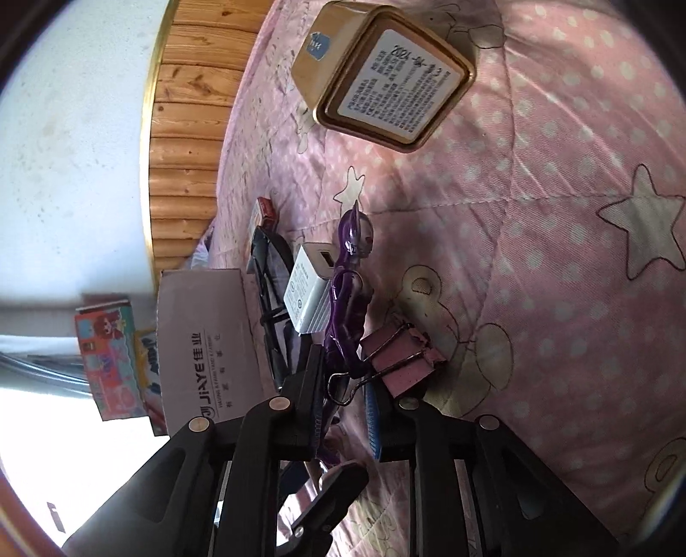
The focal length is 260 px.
Find the distance between the spot at <265, 74> and the camera.
Answer:
308 mm
Check whether the distance from the camera to the spot at <163, 118> exceeds 200 mm. (Y/N)
Answer:
Y
From the camera, how far is the spot at <139, 276>?
Answer:
798 mm
Give me the range from the camera to the spot at <479, 297>.
Answer:
73 mm
Find the distance between the spot at <383, 425> and the camera.
Answer:
71 mm
